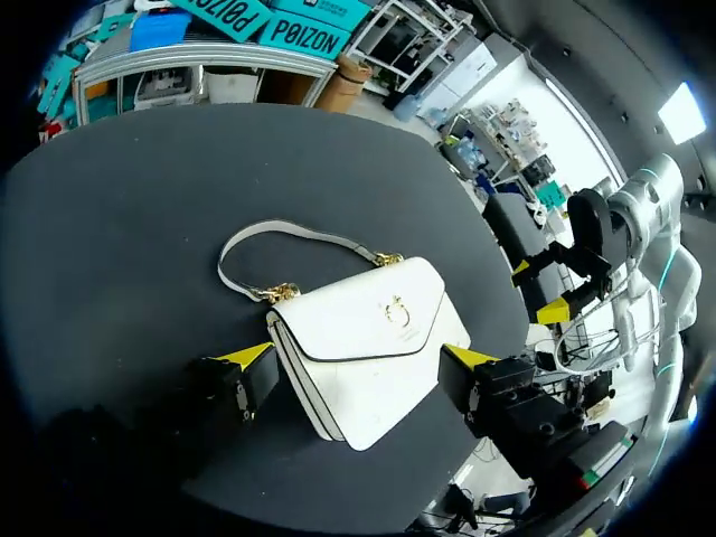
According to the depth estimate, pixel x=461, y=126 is 1.38 metres from the camera.
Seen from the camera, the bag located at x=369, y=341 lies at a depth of 0.18 metres.
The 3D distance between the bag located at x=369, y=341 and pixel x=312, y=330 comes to 0.05 metres.
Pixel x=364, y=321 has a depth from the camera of 0.19 metres.
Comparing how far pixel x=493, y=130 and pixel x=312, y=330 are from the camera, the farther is pixel x=493, y=130.
